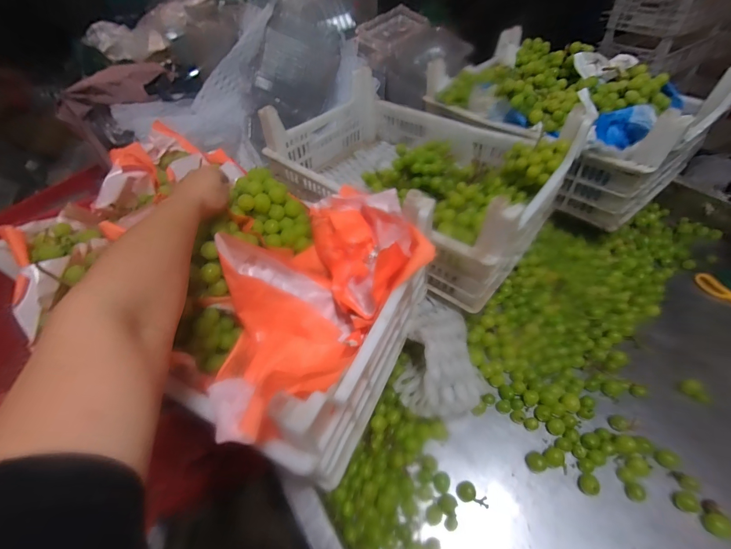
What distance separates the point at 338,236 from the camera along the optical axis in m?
0.528

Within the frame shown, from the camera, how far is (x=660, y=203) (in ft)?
2.572

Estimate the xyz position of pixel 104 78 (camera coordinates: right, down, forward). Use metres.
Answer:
(-0.895, -0.672, 1.117)

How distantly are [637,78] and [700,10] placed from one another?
155.7 centimetres

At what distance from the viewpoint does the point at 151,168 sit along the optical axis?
0.609 metres

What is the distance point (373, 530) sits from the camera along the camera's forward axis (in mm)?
452

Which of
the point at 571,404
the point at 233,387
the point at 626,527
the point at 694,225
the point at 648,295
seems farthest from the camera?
the point at 694,225

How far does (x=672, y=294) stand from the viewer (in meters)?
0.738

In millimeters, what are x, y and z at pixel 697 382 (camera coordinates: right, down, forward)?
(569, 185, 557)

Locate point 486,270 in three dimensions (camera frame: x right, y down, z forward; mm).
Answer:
(200, -7, 535)

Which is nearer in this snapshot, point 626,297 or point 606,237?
point 626,297

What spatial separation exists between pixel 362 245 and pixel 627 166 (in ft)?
1.735

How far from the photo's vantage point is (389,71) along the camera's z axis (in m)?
1.017

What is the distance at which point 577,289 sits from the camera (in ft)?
2.196

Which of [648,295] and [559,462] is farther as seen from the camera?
[648,295]

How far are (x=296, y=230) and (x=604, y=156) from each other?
616 millimetres

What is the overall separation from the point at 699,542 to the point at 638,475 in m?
0.090

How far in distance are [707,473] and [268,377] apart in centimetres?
66.1

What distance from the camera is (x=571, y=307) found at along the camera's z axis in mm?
650

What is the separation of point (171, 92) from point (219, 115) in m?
0.227

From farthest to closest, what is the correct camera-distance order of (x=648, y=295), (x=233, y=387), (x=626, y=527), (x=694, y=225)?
(x=694, y=225) → (x=648, y=295) → (x=626, y=527) → (x=233, y=387)

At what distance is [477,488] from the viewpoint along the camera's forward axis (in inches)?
19.59

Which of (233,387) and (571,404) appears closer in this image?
(233,387)
